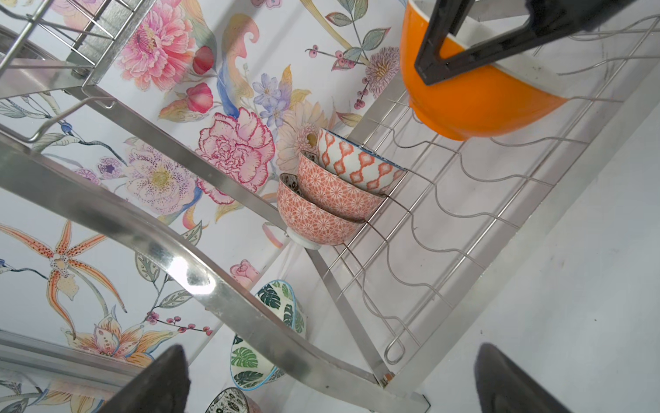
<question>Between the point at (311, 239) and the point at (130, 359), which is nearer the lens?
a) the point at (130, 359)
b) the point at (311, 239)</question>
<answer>b</answer>
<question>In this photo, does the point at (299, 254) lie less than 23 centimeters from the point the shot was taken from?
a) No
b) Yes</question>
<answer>a</answer>
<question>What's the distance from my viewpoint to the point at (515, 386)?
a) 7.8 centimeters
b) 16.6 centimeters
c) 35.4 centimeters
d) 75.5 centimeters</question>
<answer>a</answer>
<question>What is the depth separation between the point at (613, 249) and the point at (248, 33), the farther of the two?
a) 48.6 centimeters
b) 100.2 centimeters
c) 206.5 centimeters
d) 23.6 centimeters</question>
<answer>d</answer>
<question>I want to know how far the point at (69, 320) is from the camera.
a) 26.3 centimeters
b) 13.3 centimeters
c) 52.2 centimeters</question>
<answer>c</answer>
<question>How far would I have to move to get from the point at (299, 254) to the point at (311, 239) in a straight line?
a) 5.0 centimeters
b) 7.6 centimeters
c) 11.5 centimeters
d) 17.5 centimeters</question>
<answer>d</answer>
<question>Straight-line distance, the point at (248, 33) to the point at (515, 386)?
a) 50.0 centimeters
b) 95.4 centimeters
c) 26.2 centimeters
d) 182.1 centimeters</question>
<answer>a</answer>
